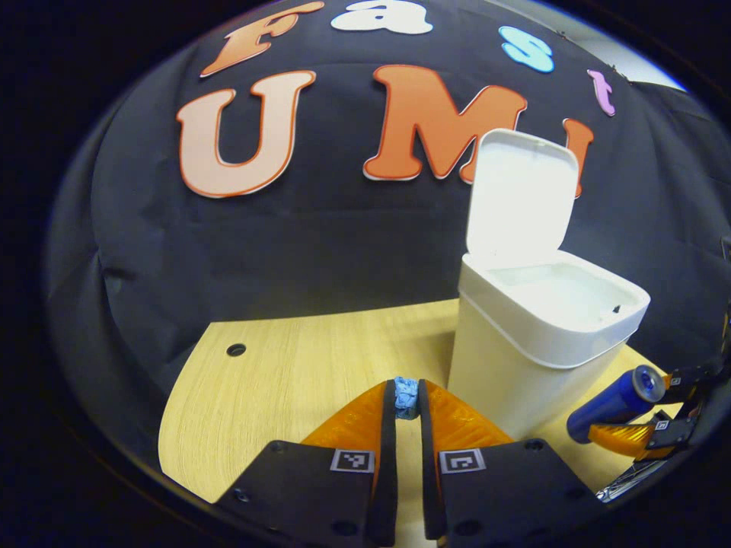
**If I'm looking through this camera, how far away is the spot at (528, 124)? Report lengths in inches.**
14.6 inches

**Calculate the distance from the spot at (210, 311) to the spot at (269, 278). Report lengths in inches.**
9.4 inches

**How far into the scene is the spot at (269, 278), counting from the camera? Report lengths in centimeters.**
55.2 centimeters

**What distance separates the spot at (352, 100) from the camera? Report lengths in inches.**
13.3 inches

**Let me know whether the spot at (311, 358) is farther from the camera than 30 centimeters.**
Yes

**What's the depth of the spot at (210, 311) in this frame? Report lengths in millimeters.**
583 millimeters

